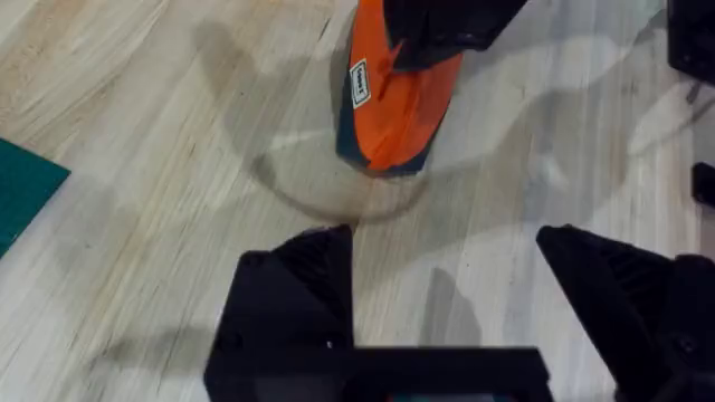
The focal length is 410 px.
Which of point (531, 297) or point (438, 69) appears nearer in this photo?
point (438, 69)

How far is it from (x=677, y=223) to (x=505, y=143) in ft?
0.618

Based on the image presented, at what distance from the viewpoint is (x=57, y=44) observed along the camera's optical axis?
0.335m

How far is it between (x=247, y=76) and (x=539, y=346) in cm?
33.4

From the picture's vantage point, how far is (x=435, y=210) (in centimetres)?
35.0

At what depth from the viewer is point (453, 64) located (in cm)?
33.1

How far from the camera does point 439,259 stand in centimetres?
33.6

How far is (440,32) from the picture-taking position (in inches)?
8.08

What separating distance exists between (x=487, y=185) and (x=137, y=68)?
0.319 m

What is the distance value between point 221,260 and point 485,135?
26.3cm

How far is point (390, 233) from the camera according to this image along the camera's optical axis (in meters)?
0.335

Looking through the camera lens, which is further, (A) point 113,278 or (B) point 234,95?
(B) point 234,95

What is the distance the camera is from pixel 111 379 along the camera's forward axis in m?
0.262

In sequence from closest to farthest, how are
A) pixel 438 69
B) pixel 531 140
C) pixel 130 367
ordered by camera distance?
pixel 130 367, pixel 438 69, pixel 531 140

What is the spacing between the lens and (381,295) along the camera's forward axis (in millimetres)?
316

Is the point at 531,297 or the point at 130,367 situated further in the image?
the point at 531,297

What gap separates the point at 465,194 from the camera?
1.188ft

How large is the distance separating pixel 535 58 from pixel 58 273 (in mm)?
473

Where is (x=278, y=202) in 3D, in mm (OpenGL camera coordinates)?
(-60, 2, -325)

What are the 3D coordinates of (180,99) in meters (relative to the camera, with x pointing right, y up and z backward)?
(-0.145, 0.088, -0.339)

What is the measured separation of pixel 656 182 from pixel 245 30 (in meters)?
0.430

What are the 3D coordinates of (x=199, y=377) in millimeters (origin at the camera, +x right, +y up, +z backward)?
(-104, -116, -272)

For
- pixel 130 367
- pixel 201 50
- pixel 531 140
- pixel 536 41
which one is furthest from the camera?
pixel 536 41
